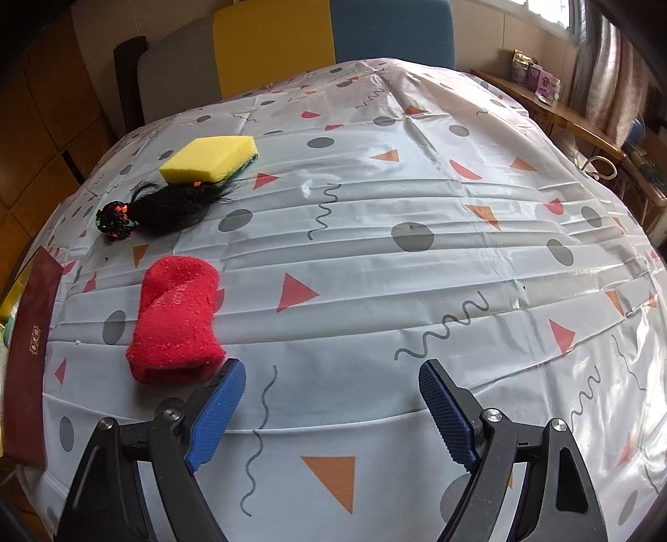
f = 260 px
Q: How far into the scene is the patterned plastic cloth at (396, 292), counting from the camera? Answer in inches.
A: Around 5.9 in.
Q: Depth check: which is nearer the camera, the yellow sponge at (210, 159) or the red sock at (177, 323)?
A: Should be the red sock.
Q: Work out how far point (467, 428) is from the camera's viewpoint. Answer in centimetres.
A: I'd estimate 6.6 cm.
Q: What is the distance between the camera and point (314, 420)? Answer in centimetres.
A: The depth is 11.6 cm.
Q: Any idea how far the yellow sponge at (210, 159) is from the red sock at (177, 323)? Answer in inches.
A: roughly 7.1 in
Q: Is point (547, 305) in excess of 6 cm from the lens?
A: yes
